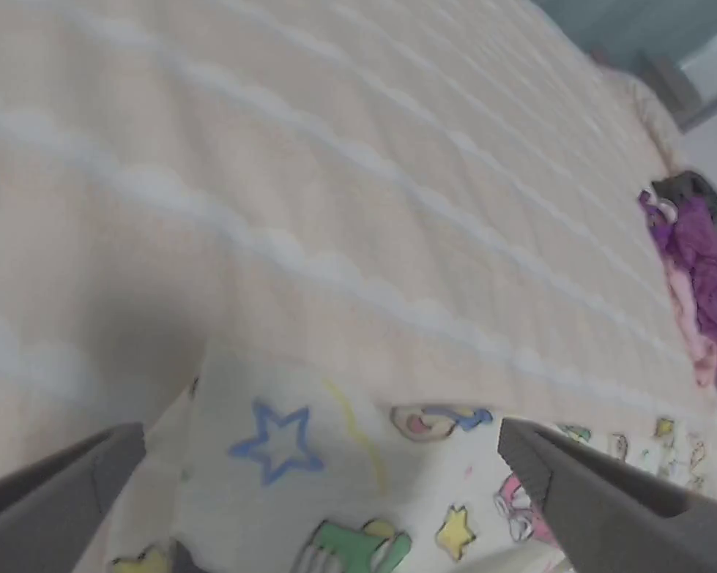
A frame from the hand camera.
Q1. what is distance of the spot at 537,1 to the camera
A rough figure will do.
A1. The spot at 537,1 sits about 111 centimeters away.

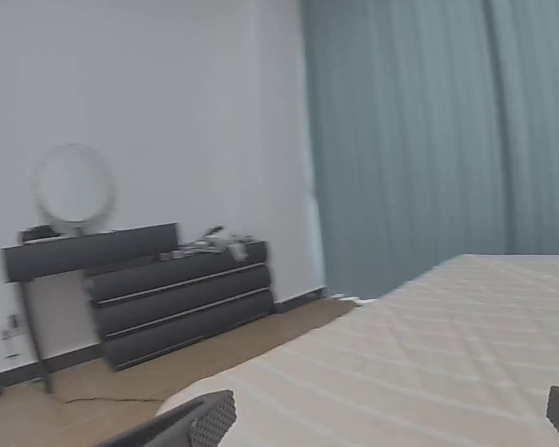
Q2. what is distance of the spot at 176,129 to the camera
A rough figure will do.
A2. The spot at 176,129 sits about 246 centimeters away.

